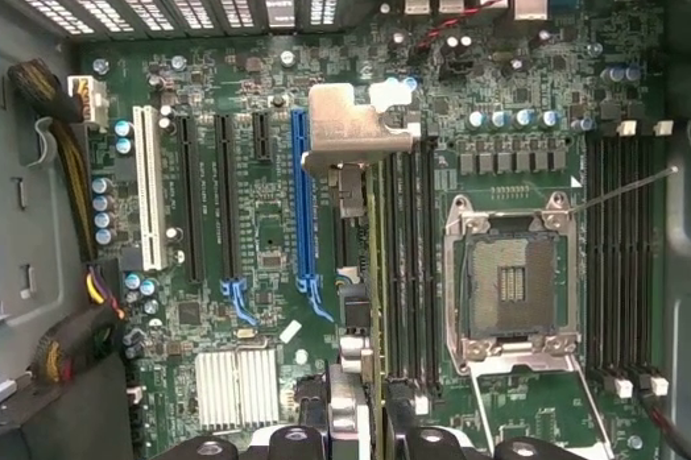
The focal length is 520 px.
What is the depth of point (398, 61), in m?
0.283
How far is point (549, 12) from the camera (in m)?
0.281
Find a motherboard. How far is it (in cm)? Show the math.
Location: (257, 261)
Edge pixels: (98, 231), (661, 231)
Span in pixels = 661 - 98 = 563 px
Real span ≈ 31.5 cm
Depth = focal length × real span / span in pixels = 520 × 31.5 / 563 = 29.1 cm
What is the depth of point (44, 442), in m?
0.189
